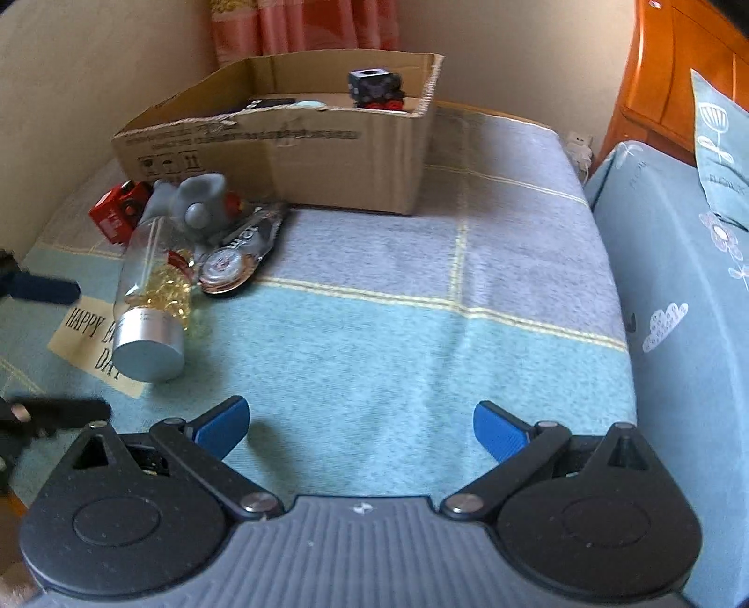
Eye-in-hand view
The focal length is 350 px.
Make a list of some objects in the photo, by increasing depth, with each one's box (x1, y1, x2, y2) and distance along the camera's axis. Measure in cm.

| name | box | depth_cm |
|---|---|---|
| clear bottle | [112, 217, 193, 382] | 15.6 |
| beige paper card | [47, 296, 145, 398] | 18.4 |
| gray plastic toy | [139, 173, 242, 254] | 19.0 |
| cardboard box | [112, 49, 442, 214] | 19.7 |
| red box | [89, 181, 153, 245] | 20.2 |
| black patterned cube | [349, 68, 404, 108] | 27.4 |
| white power socket | [565, 132, 593, 183] | 87.1 |

